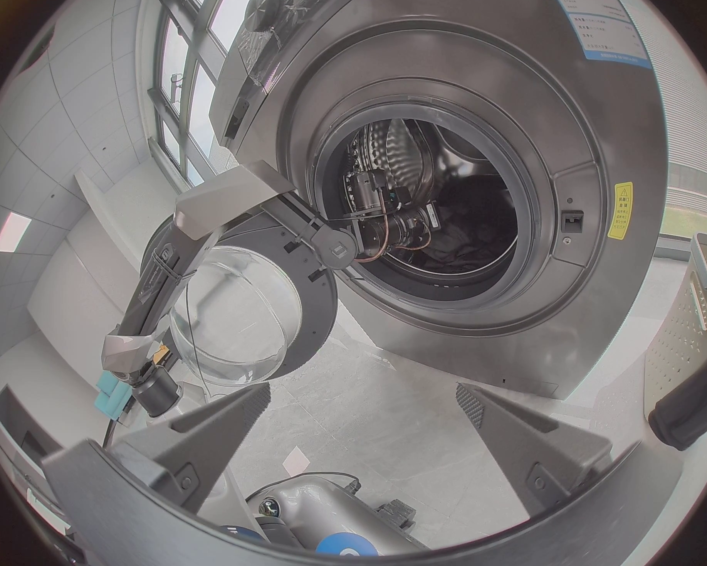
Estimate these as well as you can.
[request] Need depth of point [314, 427] from the camera. (in mm) Tell me briefly.
[reply] By my estimate, point [314, 427] is 552 mm from the camera.
[request] What's the distance to point [421, 324] from the camera position? (in mm) Tell me briefly.
[reply] Point [421, 324] appears at a camera distance of 418 mm.
[request] For this photo, is point [418, 298] or point [406, 101] closer to the camera? Use a full sentence.
[reply] Between point [418, 298] and point [406, 101], the lens is nearest to point [406, 101].
[request] I want to know how far point [256, 276] is from the camera. (in mm) Tell me briefly.
[reply] The camera is separated from point [256, 276] by 371 mm.
